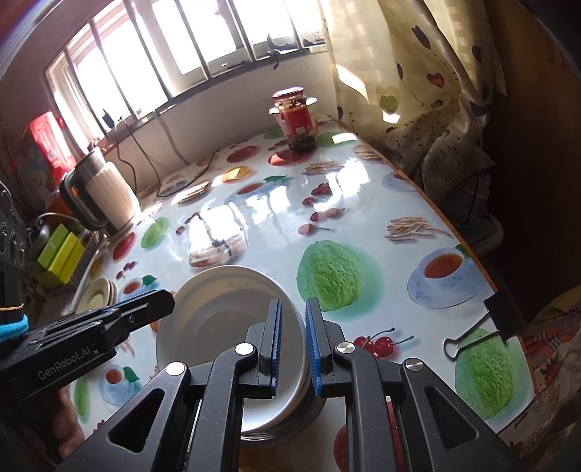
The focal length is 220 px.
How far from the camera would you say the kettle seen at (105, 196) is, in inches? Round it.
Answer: About 16 in.
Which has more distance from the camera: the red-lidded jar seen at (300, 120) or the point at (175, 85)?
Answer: Probably the point at (175, 85).
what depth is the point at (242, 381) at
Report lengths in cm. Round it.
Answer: About 7 cm from the camera.
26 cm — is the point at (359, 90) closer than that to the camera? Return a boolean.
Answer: False
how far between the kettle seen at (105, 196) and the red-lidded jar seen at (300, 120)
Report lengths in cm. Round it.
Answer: Around 49 cm, point to point.
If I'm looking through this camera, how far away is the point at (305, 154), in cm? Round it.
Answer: It's roughly 43 cm from the lens.
